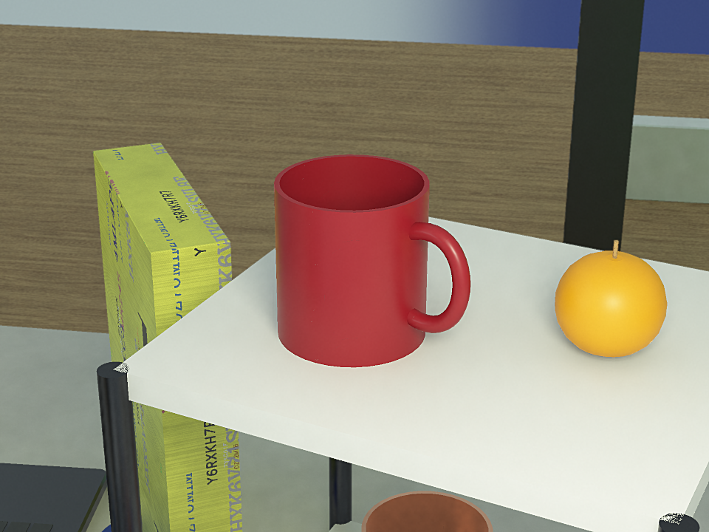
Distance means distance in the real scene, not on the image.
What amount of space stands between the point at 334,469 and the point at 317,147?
3185 millimetres

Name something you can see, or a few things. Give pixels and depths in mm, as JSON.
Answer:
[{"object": "mug", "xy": [358, 261], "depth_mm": 722}]

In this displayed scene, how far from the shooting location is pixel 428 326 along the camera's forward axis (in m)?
0.743

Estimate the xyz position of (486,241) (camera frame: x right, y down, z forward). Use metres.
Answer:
(0.089, -0.016, 0.904)

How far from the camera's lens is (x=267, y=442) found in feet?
4.020

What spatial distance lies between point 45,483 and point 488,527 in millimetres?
425

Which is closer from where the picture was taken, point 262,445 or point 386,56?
point 262,445

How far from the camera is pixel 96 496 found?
112.8cm

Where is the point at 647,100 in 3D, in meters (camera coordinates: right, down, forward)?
(1.014, -0.574, 4.630)

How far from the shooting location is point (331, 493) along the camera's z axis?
1.075 meters

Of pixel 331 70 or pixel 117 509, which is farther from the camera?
pixel 331 70

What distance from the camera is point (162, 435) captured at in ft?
3.049

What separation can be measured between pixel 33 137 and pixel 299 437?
12.294 feet

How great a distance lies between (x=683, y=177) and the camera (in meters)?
3.765

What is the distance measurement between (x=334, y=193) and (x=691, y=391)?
0.234 m

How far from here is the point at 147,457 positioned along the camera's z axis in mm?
1007

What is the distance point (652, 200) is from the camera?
381.0cm
